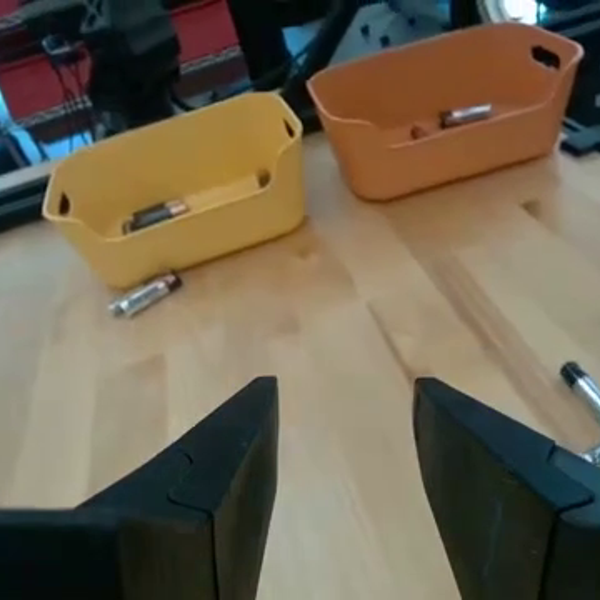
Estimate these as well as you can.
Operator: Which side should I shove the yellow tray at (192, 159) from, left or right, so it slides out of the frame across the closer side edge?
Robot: right
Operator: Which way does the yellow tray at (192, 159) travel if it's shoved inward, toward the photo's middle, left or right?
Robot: right
